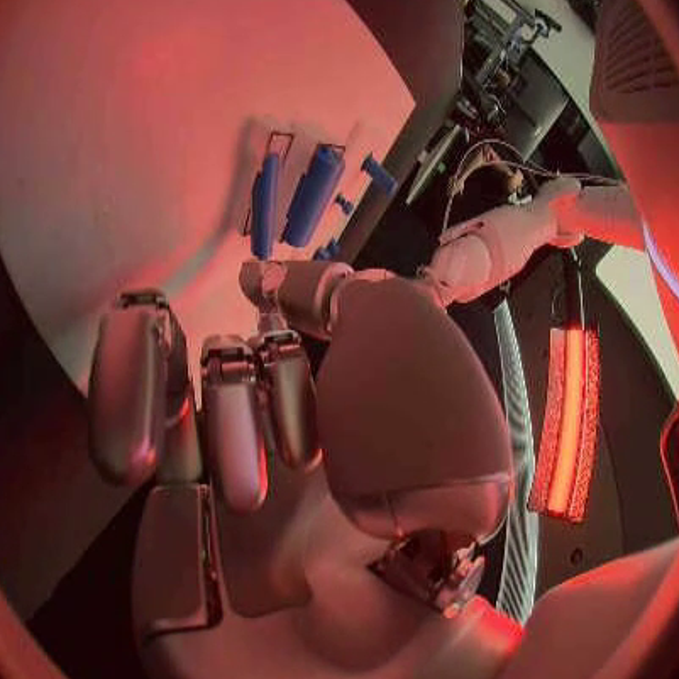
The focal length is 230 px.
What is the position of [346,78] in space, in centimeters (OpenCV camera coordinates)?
(0.7, -13.8, 11.1)

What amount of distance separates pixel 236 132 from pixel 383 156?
0.874 feet

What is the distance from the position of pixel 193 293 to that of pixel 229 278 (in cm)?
3.5

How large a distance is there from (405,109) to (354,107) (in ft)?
0.481

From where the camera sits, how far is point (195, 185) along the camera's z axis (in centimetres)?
8.3

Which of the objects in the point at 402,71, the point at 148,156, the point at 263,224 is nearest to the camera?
the point at 148,156

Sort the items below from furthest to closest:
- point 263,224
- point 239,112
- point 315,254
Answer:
1. point 315,254
2. point 263,224
3. point 239,112

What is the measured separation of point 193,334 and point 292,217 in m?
0.112

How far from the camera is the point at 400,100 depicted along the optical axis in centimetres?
19.7

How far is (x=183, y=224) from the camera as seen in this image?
9.1cm

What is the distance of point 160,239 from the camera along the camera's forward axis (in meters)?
0.083

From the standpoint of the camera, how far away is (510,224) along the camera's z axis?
353 millimetres

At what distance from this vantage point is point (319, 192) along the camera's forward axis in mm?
132

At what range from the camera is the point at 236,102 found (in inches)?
2.73

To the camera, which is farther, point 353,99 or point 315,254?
point 315,254

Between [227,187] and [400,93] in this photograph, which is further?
[400,93]

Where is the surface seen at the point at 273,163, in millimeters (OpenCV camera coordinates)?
(-33, -70, 97)

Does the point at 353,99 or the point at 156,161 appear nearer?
the point at 156,161

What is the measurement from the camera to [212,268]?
136 mm

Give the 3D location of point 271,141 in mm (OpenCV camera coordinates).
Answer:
(-32, -77, 90)

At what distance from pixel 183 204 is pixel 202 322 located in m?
0.099

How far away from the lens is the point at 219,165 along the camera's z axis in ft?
0.285

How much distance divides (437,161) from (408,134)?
4.737 feet
